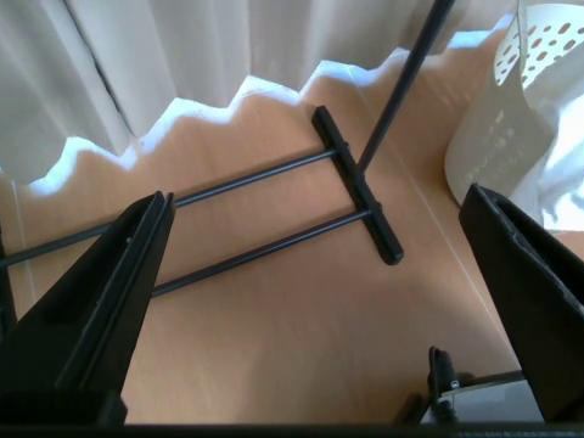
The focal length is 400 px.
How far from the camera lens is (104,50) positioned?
25.09 inches

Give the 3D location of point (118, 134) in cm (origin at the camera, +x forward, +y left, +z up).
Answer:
(82.5, 36.2, 17.6)

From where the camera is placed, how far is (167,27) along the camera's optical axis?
70.5cm

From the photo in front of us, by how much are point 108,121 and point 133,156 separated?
0.14 metres

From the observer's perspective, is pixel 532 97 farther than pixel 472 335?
No

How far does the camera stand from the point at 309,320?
79.5 centimetres

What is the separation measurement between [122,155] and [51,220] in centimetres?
20.4

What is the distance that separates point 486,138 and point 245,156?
505 millimetres

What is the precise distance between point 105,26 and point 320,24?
1.367 feet

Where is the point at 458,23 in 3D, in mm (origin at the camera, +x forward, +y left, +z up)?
(1040, -431, 509)

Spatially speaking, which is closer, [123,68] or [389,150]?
[123,68]

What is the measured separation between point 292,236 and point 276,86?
0.40 metres

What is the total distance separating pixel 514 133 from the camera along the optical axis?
2.142 ft

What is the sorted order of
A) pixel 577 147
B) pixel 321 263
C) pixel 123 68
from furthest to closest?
pixel 321 263, pixel 123 68, pixel 577 147

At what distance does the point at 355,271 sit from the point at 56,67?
2.138 feet

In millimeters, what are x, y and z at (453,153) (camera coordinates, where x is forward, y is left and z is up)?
(886, -354, 144)

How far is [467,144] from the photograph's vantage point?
80.9 cm

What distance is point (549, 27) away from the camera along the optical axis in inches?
30.05

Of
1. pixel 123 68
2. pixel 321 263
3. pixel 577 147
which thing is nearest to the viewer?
pixel 577 147

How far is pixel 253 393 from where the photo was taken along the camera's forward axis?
0.73 metres

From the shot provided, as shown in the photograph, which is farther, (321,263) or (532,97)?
(321,263)

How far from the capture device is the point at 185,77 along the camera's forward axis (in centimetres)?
82.5

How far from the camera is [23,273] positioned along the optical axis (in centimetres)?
78.9
